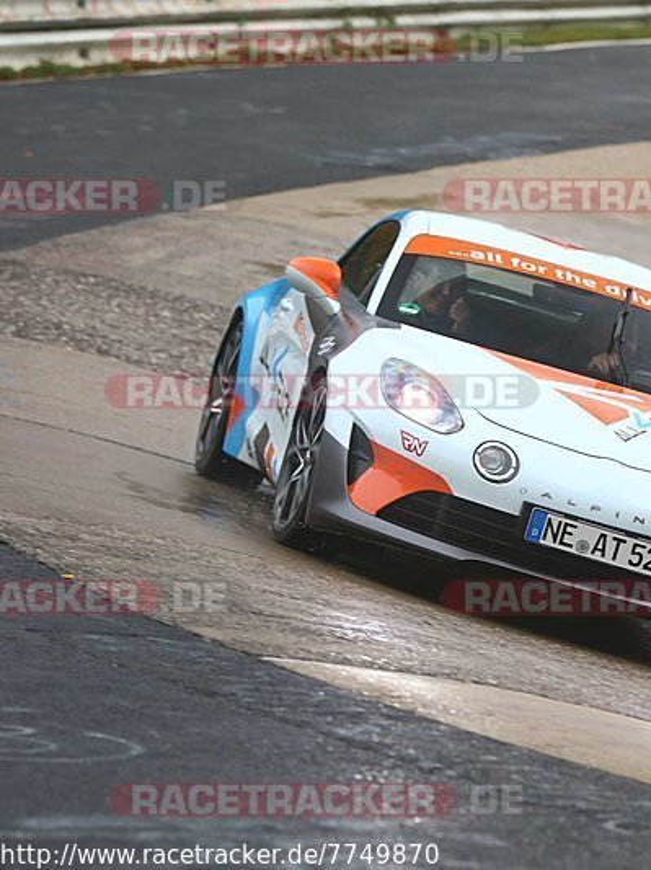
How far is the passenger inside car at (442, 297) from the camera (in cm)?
1739.1
